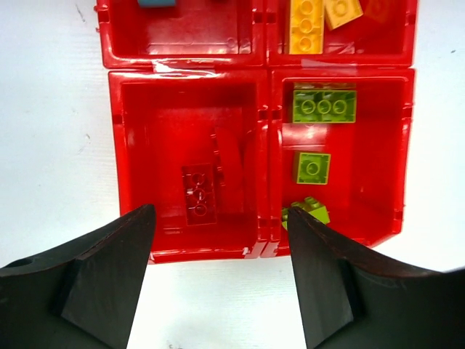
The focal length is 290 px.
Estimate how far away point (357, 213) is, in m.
0.30
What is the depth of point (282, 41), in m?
0.27
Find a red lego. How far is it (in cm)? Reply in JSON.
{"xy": [198, 192], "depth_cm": 29.8}
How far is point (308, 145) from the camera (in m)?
0.30
